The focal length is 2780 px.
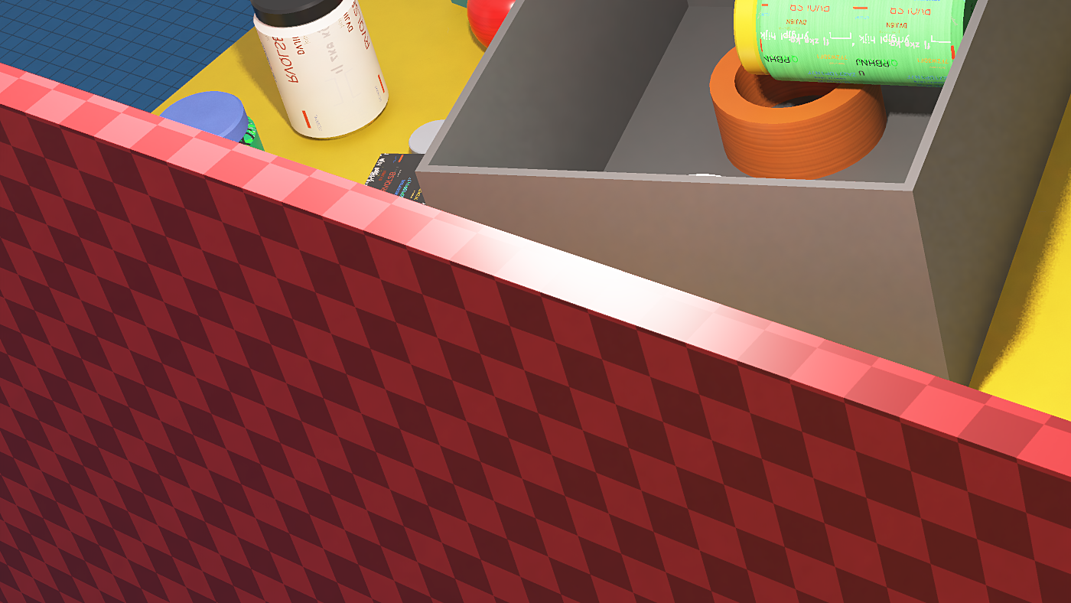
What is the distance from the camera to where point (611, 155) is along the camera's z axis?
1868 mm

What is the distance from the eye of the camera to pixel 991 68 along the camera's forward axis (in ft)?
5.332

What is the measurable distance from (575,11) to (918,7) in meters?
0.229

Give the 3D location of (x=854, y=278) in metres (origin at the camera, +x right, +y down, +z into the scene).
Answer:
(0.178, -0.013, 1.553)

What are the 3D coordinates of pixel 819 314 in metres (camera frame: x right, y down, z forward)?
(0.162, 0.007, 1.581)

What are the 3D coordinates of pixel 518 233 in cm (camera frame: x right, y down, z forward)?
(-1.0, -4.0, 162.3)

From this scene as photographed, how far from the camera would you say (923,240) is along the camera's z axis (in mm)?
1519

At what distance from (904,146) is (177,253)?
2.668 ft

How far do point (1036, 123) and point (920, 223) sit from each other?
250 millimetres

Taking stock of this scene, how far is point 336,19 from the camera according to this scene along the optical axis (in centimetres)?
190.9

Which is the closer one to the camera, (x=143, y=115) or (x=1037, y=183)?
(x=143, y=115)

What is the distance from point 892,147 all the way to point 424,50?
1.289 feet

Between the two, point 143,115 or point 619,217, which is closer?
point 143,115

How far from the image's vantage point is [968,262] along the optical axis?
1.604 metres

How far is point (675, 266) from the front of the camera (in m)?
1.596

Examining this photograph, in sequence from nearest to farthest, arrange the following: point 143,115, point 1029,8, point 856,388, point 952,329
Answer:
point 856,388 < point 143,115 < point 952,329 < point 1029,8

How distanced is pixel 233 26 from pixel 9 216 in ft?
7.709

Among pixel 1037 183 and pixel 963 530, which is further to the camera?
pixel 1037 183

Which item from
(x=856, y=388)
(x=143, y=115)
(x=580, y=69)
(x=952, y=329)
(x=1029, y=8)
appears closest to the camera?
(x=856, y=388)

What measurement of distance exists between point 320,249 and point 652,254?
605mm

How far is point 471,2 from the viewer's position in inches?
77.40

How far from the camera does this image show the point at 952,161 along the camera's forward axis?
156.1 centimetres

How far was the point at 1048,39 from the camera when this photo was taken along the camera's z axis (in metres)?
1.744
